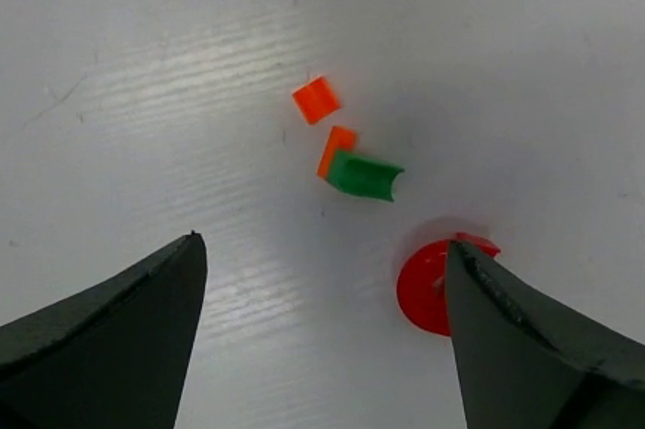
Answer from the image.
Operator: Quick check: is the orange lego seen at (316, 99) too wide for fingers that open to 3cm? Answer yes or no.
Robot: no
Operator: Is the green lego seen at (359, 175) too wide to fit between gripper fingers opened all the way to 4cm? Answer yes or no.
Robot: no
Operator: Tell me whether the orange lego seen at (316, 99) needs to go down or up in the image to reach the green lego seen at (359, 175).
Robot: down
